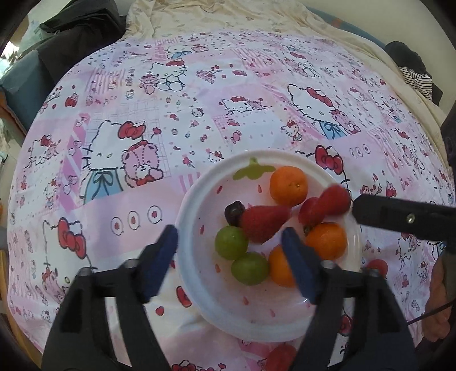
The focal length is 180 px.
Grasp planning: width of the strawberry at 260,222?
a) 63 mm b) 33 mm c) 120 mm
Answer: b) 33 mm
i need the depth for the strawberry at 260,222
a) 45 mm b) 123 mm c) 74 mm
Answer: b) 123 mm
